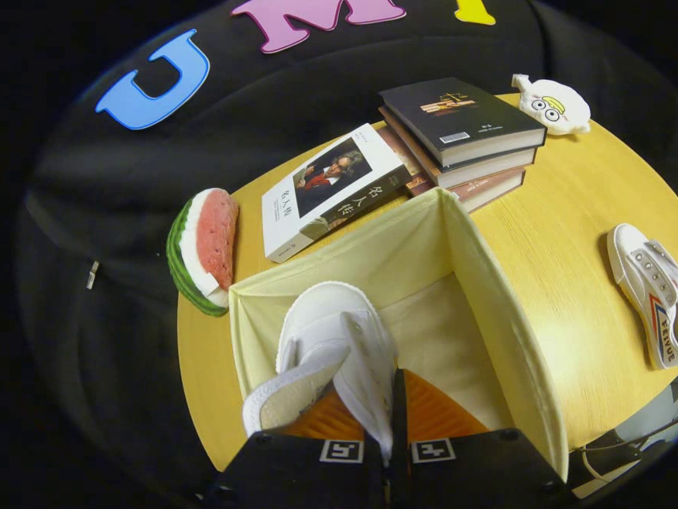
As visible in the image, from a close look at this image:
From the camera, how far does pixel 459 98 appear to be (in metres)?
0.29

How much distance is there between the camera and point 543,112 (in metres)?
0.28

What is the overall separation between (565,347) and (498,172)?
278 millimetres

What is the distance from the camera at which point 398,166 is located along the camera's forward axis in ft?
1.03

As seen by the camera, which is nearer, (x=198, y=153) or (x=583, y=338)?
(x=583, y=338)

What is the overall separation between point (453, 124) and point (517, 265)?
0.23 meters

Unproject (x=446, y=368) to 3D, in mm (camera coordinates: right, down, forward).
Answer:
(116, 148, 240)

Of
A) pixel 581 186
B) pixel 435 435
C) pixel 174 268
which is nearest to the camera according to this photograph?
pixel 435 435

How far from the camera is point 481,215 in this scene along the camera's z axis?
1.044ft

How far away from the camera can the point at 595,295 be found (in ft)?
0.63

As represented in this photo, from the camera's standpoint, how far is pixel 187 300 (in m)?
0.55

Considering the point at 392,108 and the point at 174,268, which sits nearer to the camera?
the point at 392,108

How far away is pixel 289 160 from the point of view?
0.60 metres

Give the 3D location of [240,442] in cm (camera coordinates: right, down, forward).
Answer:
(-21.6, 39.0, 32.1)

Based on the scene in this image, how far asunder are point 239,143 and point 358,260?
1.879 ft

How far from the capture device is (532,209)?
287 mm

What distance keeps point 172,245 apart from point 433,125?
1.616 ft

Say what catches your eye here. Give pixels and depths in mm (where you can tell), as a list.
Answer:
- yellow round table (582, 217): 241 mm
- watermelon-slice toy (204, 248): 426 mm
- white-covered book (330, 190): 369 mm
- white canvas shoe (334, 349)
- white plush toy (553, 104)
- open cream fabric storage box (497, 310)
